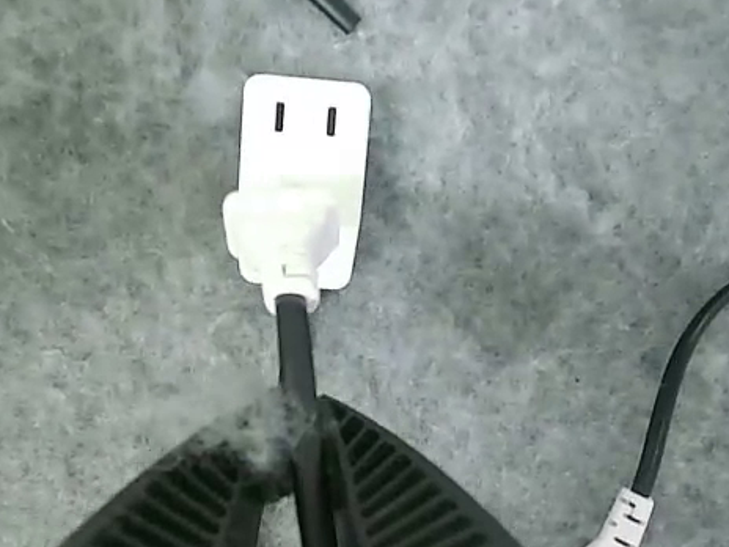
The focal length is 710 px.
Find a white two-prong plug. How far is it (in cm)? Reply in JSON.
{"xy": [293, 214], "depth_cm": 16.1}
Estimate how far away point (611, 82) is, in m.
0.188
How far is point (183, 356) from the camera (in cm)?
19.0
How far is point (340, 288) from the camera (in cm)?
19.1
